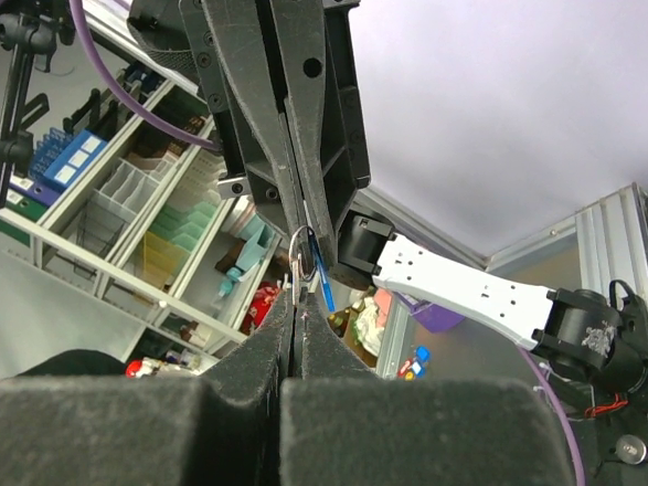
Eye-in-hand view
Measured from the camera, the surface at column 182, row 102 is 2546 millimeters away.
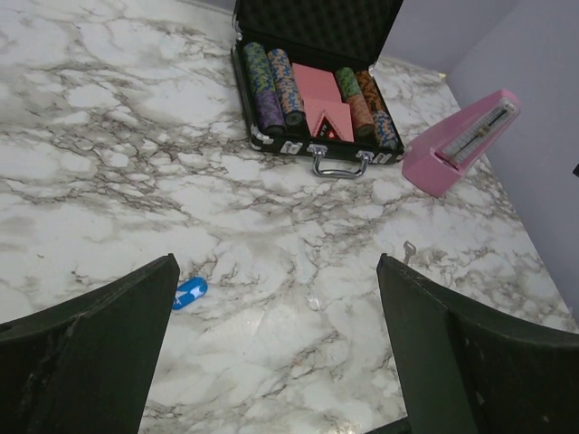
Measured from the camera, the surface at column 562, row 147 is 757 millimeters away.
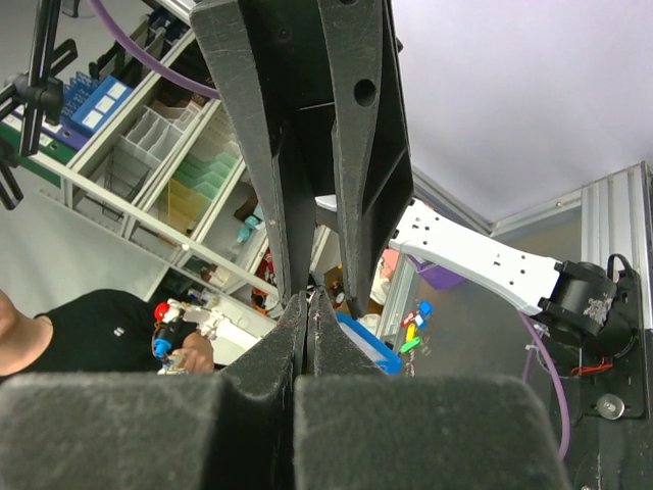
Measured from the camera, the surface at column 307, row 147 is 187 millimeters away.
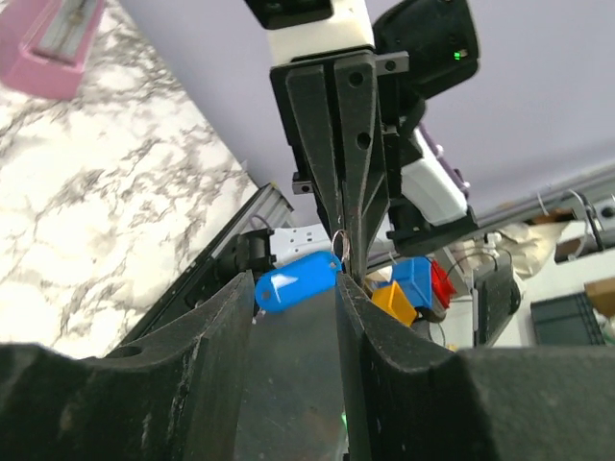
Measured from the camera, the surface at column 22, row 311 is 451 millimeters away.
